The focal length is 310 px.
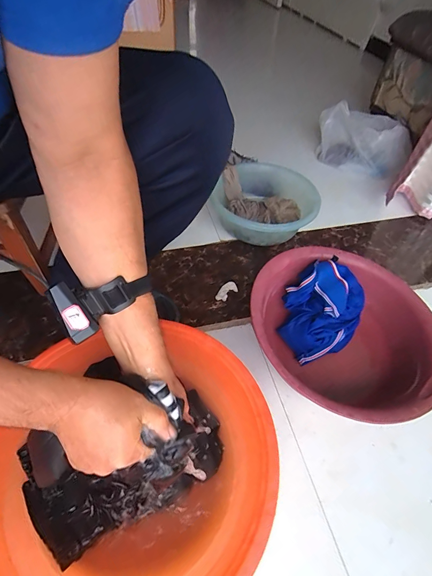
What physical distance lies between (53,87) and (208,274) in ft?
1.929

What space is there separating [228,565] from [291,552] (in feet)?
0.550

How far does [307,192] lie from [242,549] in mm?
828

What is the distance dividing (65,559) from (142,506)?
0.117 meters

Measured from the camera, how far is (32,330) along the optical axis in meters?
0.671

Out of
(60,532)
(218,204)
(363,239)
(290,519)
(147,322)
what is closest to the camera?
(147,322)

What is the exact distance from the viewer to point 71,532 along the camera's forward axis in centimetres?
45.8

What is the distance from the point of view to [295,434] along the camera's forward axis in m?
0.584

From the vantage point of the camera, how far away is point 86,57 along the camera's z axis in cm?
22.8

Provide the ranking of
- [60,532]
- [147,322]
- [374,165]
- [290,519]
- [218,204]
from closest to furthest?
[147,322]
[60,532]
[290,519]
[218,204]
[374,165]

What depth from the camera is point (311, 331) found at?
0.649m

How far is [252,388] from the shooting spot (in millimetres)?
484

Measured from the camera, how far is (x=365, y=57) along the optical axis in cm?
200.1

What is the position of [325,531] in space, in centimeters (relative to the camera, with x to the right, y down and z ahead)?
(17.4, 38.6, 49.2)

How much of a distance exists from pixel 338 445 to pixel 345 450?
0.014 m

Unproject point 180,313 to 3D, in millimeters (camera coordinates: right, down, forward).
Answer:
(-81, 58, 709)

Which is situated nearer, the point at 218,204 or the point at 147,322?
the point at 147,322

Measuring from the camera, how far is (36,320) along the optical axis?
681 millimetres

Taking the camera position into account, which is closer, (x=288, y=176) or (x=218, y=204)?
(x=218, y=204)

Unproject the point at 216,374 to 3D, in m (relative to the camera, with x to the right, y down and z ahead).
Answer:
(0.000, 0.150, 0.537)

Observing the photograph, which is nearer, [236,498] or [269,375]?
[236,498]

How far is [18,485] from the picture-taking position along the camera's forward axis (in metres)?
0.457

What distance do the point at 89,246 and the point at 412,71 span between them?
1.369 m
